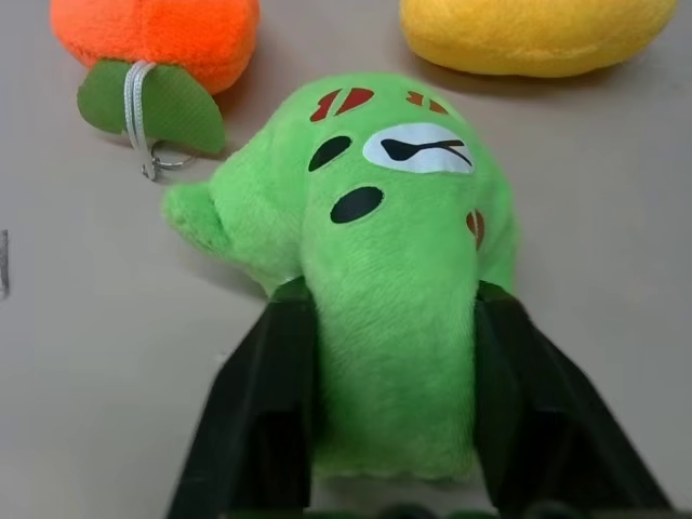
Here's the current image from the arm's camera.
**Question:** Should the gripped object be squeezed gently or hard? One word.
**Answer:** Gently

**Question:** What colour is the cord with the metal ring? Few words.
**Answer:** White or light grey

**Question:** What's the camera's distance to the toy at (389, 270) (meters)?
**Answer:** 0.08

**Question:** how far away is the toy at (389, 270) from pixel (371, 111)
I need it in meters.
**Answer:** 0.05

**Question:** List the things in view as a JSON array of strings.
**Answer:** ["green plush toy", "orange plush toy with green leaf", "yellow plush object", "cord with metal ring", "black gripper fingers", "grey surface"]

